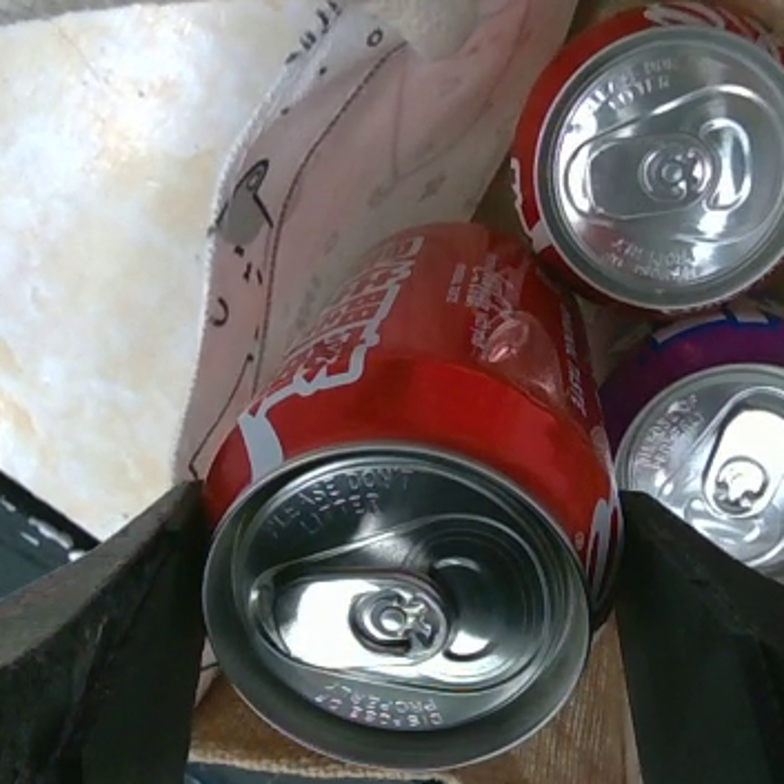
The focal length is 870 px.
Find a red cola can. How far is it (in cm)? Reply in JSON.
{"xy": [411, 494], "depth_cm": 11.2}
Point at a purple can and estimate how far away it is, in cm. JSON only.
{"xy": [742, 423], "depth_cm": 18.0}
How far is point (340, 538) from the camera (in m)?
0.115
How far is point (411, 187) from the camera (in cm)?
22.0
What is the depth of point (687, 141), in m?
0.165
